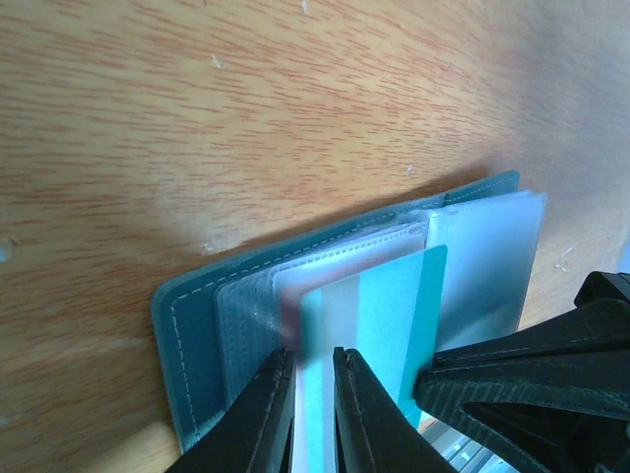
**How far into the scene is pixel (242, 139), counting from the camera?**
0.079 m.

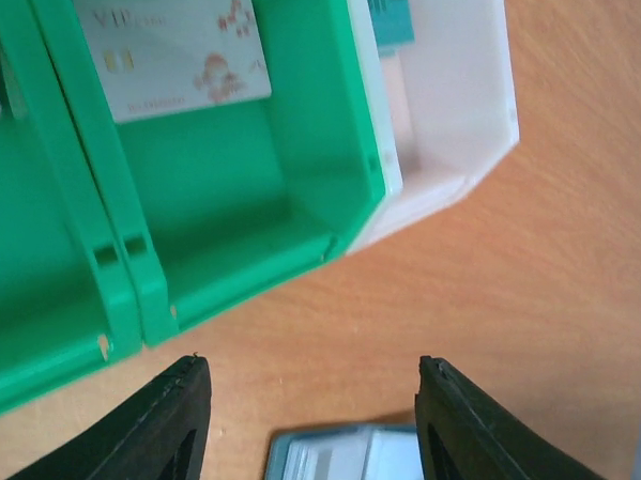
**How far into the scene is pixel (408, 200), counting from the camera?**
0.263 m.

